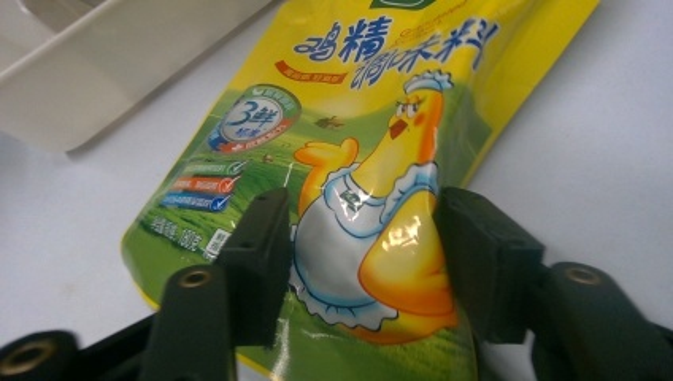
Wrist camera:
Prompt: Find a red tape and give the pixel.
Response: The camera can't see the red tape from here.

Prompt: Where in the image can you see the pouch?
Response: (x=373, y=181)

